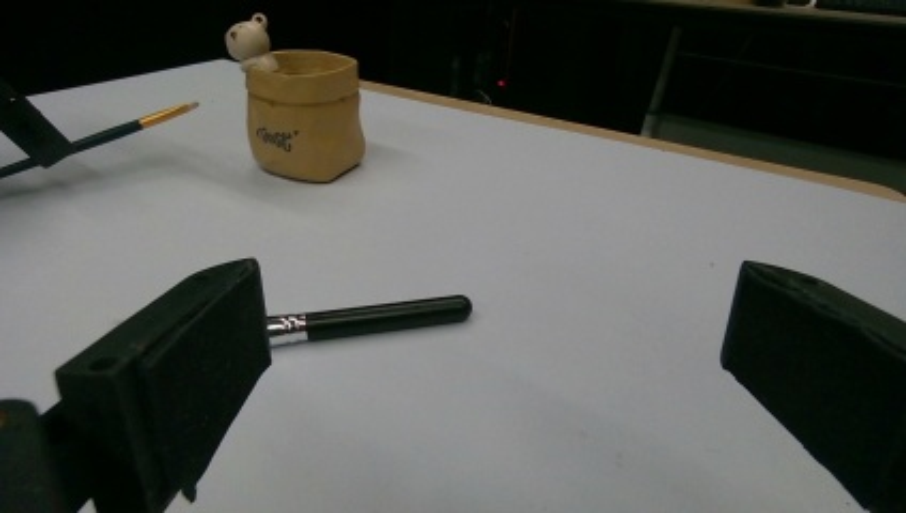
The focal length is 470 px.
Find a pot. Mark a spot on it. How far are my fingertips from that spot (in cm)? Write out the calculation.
Where the fingertips would meet: pixel (488, 283), depth ≈ 11.2 cm
Pot: pixel (306, 116), depth ≈ 30.9 cm
Ahead = object depth - fingertip depth = 30.9 - 11.2 = 19.7 cm
Right of the fingertips ≈ -10.5 cm
Down from the fingertips ≈ -10.0 cm
Total distance = √(ahead² + right² + down²) = √(19.7² + (-10.5)² + (-10.0)²) = 24.5 cm
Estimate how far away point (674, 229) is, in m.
0.30
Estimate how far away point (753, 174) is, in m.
0.38
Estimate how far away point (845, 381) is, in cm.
6.7
